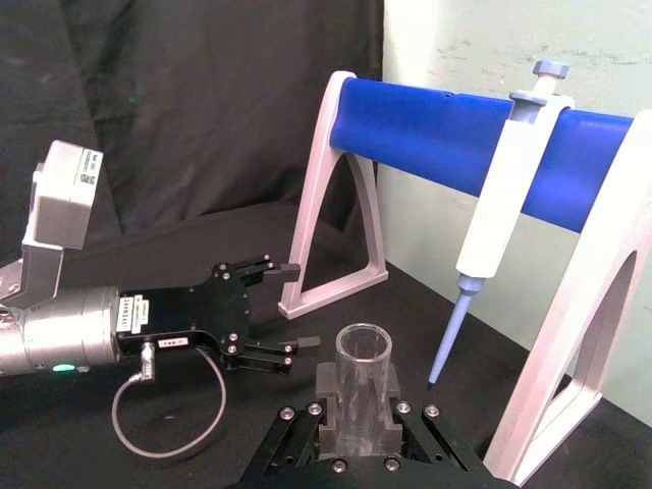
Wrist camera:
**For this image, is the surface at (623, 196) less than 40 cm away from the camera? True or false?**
true

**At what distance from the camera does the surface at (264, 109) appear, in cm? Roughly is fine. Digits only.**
72

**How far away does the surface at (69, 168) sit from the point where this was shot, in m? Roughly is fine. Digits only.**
0.20

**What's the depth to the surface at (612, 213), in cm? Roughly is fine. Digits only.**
22

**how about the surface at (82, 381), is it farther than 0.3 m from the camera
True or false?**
true

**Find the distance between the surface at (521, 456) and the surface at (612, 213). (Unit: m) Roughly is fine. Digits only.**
0.18

